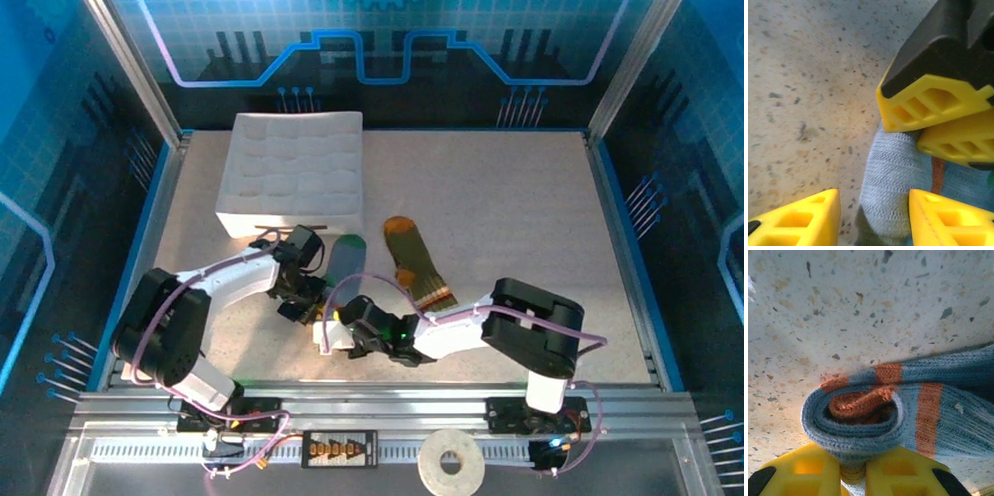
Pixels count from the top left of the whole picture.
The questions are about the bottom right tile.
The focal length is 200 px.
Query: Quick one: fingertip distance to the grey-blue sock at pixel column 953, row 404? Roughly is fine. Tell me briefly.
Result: Distance is 5 centimeters.
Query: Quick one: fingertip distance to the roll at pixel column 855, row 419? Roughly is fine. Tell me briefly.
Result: Distance is 2 centimeters.
